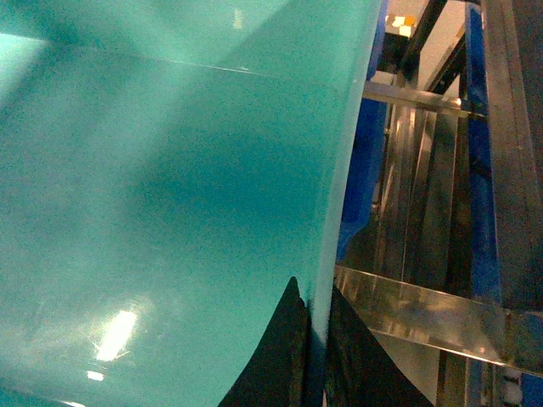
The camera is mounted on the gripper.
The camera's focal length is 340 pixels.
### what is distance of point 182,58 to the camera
22.9 cm

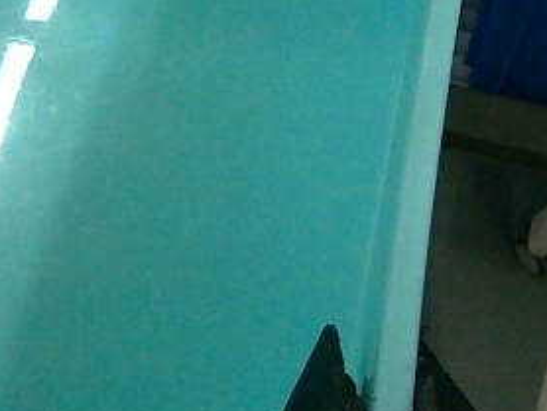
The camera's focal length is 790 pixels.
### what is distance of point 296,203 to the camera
19.5 cm

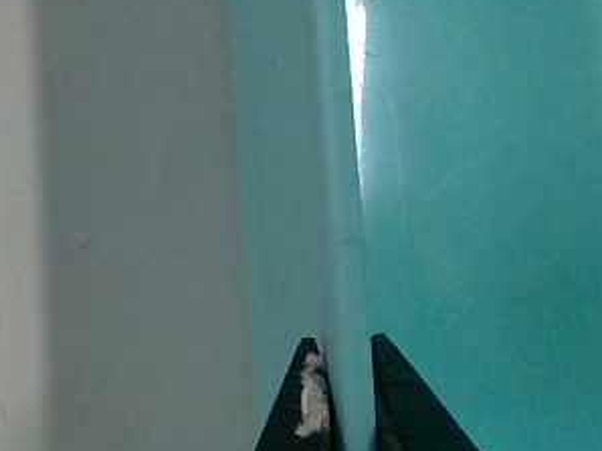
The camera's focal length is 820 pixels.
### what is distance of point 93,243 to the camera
18.1 cm

